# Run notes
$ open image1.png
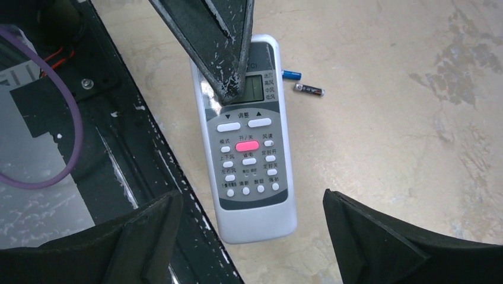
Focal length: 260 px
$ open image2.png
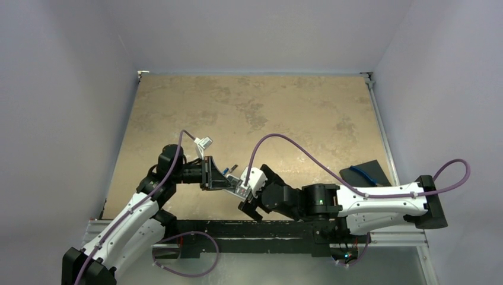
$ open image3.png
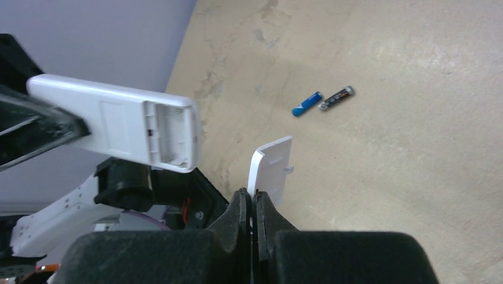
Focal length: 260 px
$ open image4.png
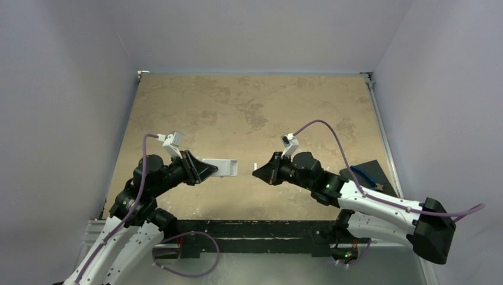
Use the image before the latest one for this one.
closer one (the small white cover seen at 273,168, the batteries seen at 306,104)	the small white cover
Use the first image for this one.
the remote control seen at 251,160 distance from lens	6.3 inches
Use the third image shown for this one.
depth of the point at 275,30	15.4 inches
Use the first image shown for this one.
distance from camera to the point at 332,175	13.7 inches
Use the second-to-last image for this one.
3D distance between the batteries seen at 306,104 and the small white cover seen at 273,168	7.5 inches
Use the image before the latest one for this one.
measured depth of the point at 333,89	11.9 inches
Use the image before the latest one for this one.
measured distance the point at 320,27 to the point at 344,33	1.5 inches
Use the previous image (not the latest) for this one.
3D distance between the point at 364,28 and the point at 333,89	2.9 inches
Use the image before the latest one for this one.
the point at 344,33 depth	11.9 inches
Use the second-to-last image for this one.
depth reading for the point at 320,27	13.0 inches
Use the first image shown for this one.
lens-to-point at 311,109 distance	14.2 inches
